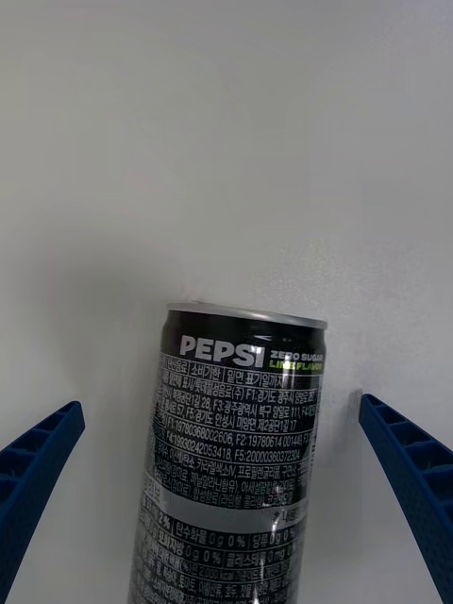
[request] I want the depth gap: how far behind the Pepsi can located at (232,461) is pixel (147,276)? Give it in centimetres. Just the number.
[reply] 5.1
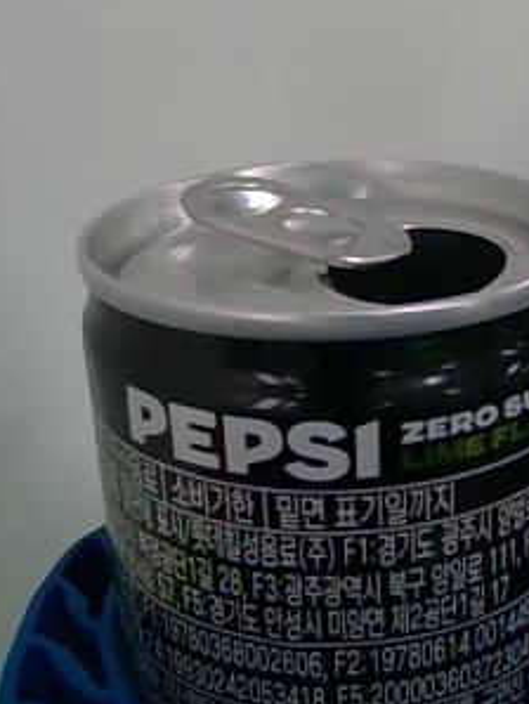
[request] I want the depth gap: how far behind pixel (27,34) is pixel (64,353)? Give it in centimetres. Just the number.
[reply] 8.2
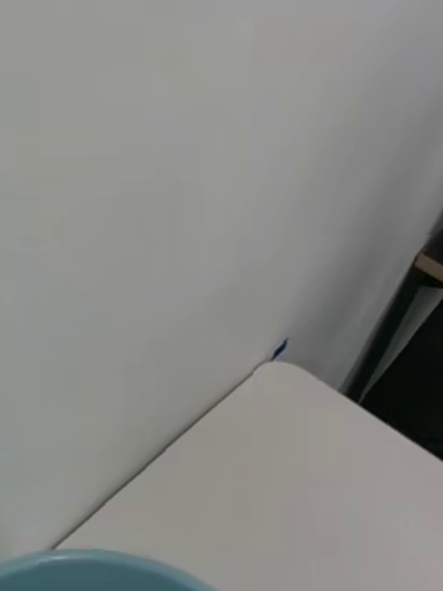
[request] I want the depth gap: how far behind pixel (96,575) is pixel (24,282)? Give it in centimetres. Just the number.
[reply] 5.9
